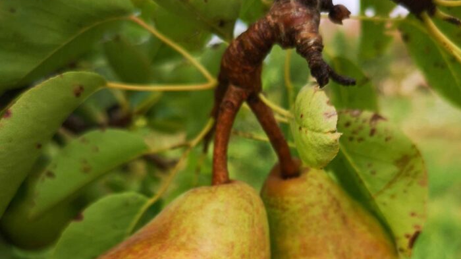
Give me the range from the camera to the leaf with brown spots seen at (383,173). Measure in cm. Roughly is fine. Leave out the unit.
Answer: 37
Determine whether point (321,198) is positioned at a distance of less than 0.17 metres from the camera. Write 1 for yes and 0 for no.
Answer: 0
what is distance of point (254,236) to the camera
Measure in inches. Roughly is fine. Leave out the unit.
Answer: 14
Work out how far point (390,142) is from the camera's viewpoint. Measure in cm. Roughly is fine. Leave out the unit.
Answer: 36
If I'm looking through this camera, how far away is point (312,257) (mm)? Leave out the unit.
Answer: 370
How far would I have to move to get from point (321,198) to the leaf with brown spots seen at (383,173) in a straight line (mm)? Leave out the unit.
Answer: 27
